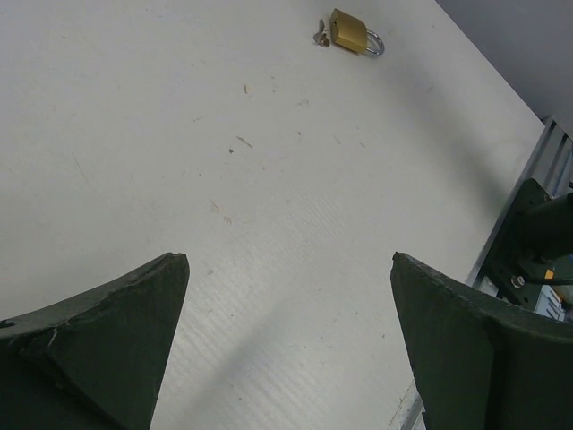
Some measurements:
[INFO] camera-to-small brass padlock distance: 0.394 meters
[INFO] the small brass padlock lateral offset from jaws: Right: 0.066 meters
